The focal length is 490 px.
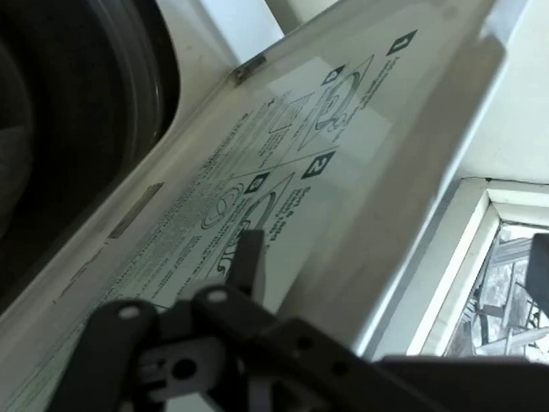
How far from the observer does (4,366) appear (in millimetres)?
458

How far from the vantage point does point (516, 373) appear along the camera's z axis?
0.091 m

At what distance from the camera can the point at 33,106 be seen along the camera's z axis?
97.5 centimetres

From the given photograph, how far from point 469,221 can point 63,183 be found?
0.758 m

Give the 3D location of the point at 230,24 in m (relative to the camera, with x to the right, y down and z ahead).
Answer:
(-0.053, -0.223, 0.599)

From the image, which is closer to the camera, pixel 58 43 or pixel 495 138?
pixel 495 138

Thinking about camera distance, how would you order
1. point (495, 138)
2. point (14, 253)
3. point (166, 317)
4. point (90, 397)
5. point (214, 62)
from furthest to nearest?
point (14, 253) > point (495, 138) > point (214, 62) > point (166, 317) > point (90, 397)

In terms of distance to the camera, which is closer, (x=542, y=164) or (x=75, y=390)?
(x=75, y=390)

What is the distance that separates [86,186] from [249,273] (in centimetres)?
88.2

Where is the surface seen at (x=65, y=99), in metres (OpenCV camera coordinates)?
(-0.413, -0.212, 0.990)

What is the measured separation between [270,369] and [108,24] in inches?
23.93

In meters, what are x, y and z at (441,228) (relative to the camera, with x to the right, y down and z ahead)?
(0.256, 0.035, 0.735)

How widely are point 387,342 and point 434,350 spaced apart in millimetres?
64

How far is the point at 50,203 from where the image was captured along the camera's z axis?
95.7cm

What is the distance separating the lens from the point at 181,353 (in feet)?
0.374

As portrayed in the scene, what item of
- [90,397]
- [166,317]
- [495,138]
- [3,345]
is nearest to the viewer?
[90,397]

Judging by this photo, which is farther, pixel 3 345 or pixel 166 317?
pixel 3 345

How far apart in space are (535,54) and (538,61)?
10 millimetres

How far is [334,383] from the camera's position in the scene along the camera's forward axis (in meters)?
0.081

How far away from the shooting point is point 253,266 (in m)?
0.132

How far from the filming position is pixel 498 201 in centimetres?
74.5

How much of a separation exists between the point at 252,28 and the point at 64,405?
59.3 centimetres

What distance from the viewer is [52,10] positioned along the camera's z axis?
0.869 meters
